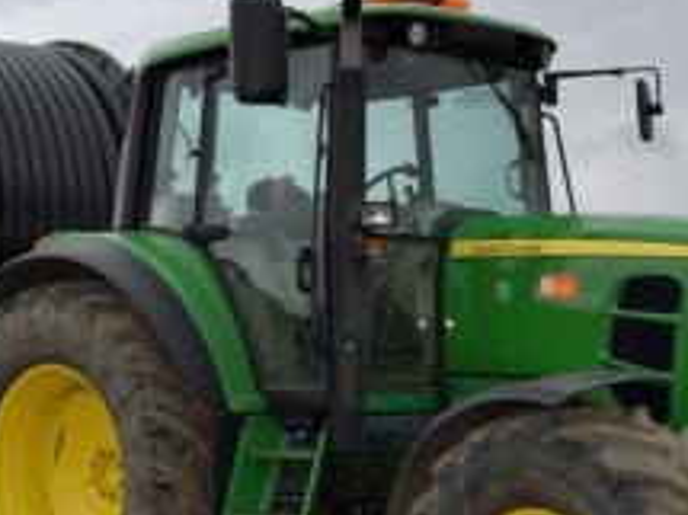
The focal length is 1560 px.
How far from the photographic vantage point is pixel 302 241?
5991mm

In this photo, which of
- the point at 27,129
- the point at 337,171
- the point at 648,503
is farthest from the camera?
the point at 27,129

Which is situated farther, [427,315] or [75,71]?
[75,71]

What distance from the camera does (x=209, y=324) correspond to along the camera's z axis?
19.5ft

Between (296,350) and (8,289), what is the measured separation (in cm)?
164

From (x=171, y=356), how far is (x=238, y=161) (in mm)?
867

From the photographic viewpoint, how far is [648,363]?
5397mm

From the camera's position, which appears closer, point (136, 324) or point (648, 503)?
point (648, 503)

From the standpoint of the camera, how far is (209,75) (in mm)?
6440

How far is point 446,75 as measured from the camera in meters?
6.23

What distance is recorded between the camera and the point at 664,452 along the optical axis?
468 centimetres

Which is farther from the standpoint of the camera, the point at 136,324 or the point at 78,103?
the point at 78,103

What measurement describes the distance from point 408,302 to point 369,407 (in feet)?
1.38

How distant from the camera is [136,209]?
669cm

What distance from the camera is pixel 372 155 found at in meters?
5.95

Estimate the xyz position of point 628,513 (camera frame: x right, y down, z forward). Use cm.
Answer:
(80, 73, 460)

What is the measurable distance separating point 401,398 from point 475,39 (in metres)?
1.45

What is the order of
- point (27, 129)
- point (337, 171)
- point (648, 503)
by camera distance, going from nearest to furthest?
point (648, 503) < point (337, 171) < point (27, 129)

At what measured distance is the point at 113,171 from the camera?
8309 mm

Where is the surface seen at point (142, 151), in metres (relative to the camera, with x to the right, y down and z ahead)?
(-0.86, -0.46, 6.70)

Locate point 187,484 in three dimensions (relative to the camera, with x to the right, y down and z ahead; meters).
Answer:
(-0.59, 0.86, 5.87)

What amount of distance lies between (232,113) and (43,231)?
2039mm

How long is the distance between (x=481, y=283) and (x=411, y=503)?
0.89 m
